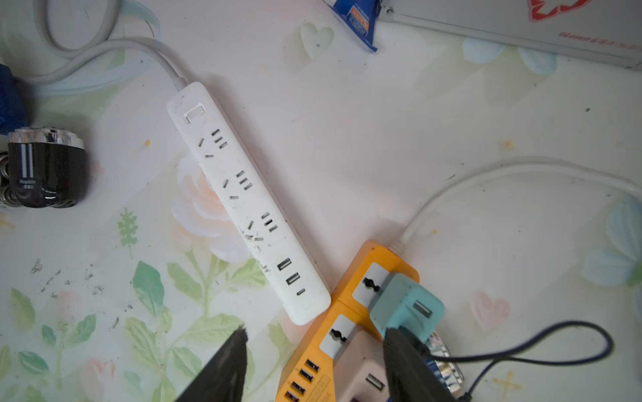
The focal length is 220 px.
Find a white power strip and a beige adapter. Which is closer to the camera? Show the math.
White power strip: at (197, 113), depth: about 20.4 cm
Beige adapter: at (359, 367), depth: about 14.8 cm
Depths: 14.8 < 20.4
Closer: beige adapter
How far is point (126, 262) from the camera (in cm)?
23.3
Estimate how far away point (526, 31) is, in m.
0.20
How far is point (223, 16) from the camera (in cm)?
23.0
